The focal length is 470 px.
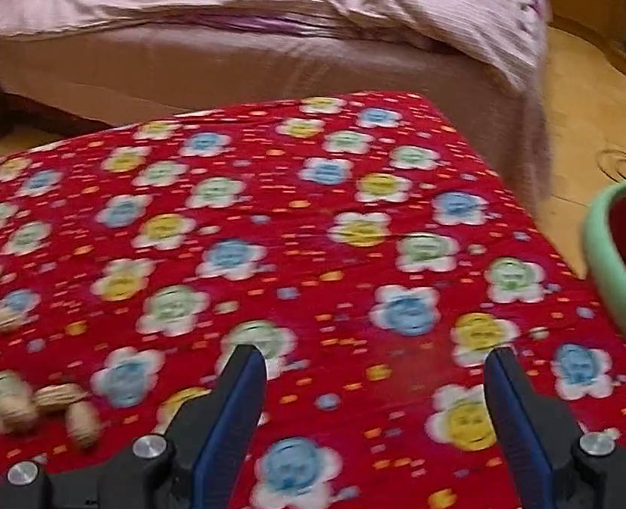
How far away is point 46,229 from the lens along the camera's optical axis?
324mm

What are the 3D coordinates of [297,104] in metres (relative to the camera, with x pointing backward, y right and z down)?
(-0.445, -0.017, -0.148)

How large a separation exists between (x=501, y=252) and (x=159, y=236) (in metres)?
0.231

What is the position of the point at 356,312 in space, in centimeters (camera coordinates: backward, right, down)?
(-26.0, 2.4, 3.3)

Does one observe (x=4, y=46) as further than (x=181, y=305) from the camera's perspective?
Yes

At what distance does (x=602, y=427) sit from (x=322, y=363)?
151 millimetres

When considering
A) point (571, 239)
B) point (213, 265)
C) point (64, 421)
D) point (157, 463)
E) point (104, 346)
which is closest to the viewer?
point (157, 463)

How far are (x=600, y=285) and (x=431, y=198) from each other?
0.449 feet

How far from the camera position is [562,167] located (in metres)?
1.344

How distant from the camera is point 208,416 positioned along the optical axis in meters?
0.090

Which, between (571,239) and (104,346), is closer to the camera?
(104,346)

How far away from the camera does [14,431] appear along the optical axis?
206 millimetres

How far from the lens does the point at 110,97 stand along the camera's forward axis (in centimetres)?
121.7

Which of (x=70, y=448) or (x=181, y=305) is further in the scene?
(x=181, y=305)

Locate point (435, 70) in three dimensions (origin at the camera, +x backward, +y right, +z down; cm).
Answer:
(-80.5, 22.4, -34.6)

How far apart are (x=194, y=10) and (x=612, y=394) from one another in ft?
3.727

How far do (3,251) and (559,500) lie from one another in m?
0.379

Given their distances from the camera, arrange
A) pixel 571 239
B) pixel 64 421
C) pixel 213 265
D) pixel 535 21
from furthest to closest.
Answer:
1. pixel 571 239
2. pixel 535 21
3. pixel 213 265
4. pixel 64 421

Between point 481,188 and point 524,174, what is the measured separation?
1.966 feet

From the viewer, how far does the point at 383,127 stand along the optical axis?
41.0 cm

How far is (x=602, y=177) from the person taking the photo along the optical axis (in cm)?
130.1

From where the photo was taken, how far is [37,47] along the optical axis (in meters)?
1.230

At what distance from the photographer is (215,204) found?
33.6 centimetres
